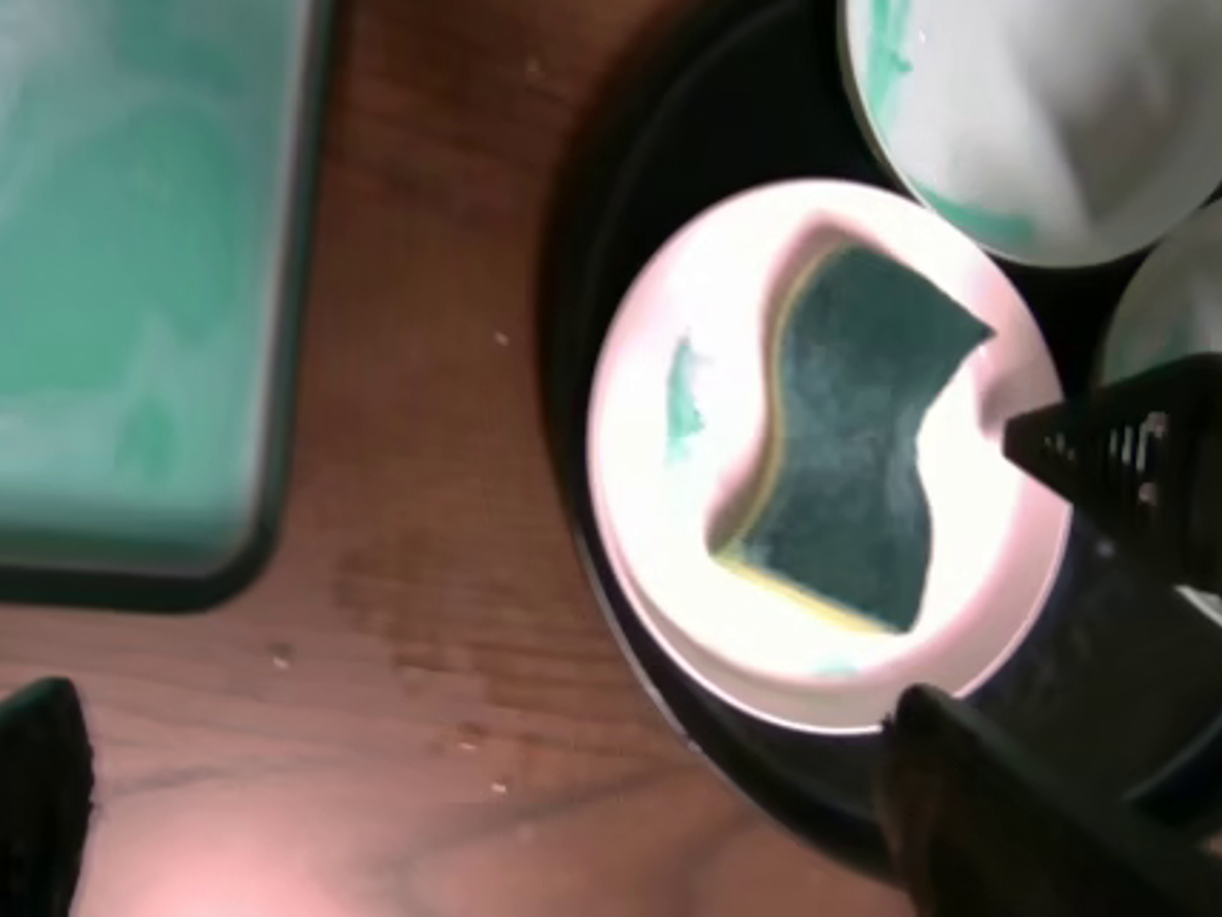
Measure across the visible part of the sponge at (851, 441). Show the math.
True size ≈ 11.7 cm
Edge pixels: (808, 606), (898, 263)
Size in pixels = √((898 - 808)² + (606 - 263)²) = 355 px
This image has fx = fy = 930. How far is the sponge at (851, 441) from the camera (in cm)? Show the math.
Distance from the camera = focal length × true size / size in pixels = 930 × 11.7 / 355 = 30.7 cm
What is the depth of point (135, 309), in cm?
27.8
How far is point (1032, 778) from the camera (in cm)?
7.1
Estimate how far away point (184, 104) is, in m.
0.29
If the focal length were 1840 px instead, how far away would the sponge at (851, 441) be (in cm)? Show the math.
Distance from the camera = focal length × true size / size in pixels = 1840 × 11.7 / 355 = 60.6 cm
